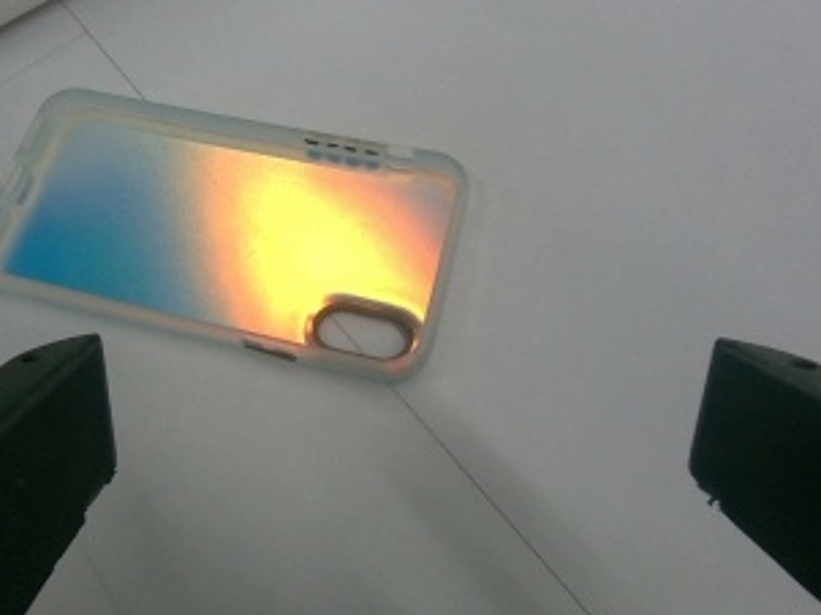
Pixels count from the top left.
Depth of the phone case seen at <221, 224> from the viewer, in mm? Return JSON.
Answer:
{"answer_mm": 189}
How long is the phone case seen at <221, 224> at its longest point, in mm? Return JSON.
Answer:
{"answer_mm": 149}
